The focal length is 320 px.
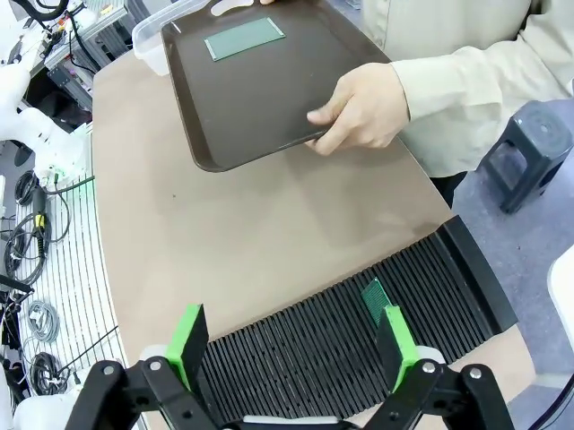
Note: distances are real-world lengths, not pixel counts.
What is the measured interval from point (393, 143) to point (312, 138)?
22.8 centimetres

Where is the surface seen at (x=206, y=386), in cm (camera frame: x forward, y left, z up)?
(42.5, 11.8, -24.3)

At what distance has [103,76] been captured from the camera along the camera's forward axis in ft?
2.650

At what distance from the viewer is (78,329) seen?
67.6 cm

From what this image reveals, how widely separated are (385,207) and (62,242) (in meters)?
0.871

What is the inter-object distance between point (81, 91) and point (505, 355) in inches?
90.37

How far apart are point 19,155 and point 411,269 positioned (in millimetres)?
3130

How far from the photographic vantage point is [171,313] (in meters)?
0.500

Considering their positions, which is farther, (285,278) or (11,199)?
(11,199)

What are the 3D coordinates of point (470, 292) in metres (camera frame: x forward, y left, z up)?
(0.399, -0.261, -0.099)

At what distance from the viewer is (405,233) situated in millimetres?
471

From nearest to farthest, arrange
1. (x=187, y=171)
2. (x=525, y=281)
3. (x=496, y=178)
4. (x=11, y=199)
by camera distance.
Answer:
(x=187, y=171)
(x=525, y=281)
(x=496, y=178)
(x=11, y=199)

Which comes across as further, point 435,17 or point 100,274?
point 100,274

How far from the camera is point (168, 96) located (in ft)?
2.270

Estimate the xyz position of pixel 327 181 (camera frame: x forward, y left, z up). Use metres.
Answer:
(0.527, -0.068, 0.069)

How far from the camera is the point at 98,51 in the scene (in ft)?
4.844

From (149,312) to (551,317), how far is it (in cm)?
152.1

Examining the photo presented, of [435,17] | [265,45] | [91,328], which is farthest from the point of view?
[91,328]

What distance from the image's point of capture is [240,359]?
431mm

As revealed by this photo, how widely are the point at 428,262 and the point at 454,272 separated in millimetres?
42

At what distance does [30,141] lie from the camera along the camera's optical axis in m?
0.727

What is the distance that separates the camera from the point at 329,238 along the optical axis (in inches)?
19.38

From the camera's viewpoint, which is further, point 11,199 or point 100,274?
point 11,199
